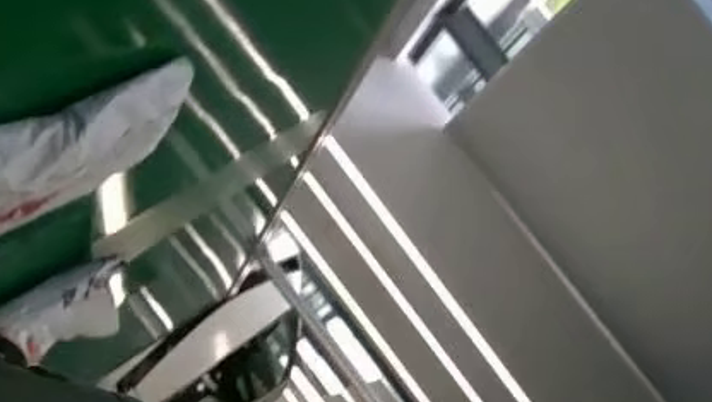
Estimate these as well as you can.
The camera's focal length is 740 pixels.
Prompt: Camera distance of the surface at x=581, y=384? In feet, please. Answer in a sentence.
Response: From the lens, the surface at x=581, y=384 is about 9.3 feet away.

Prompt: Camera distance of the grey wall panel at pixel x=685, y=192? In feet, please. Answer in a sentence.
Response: The camera sees the grey wall panel at pixel x=685, y=192 at a depth of 7.6 feet.

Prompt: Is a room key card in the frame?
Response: No

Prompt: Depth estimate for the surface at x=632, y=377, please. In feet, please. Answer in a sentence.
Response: The surface at x=632, y=377 lies at roughly 9.4 feet from the camera.

